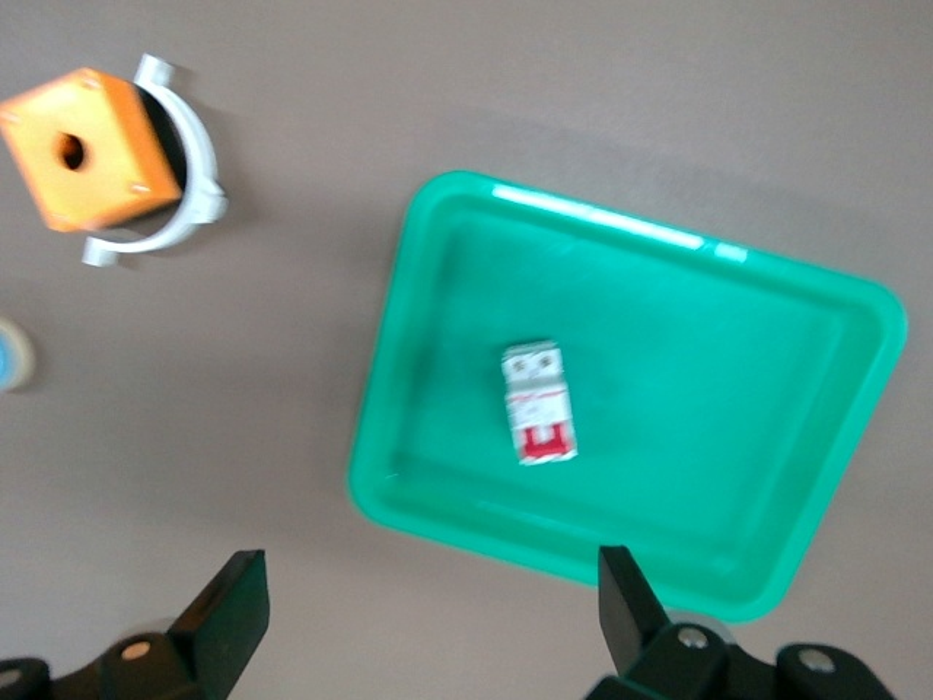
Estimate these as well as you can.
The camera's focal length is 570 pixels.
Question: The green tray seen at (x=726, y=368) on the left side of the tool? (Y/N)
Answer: N

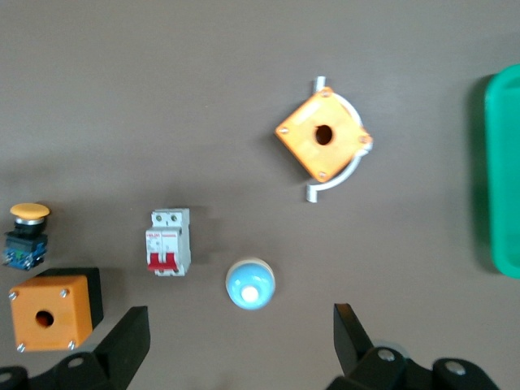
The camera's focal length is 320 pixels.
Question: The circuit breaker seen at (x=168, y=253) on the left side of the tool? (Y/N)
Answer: Y

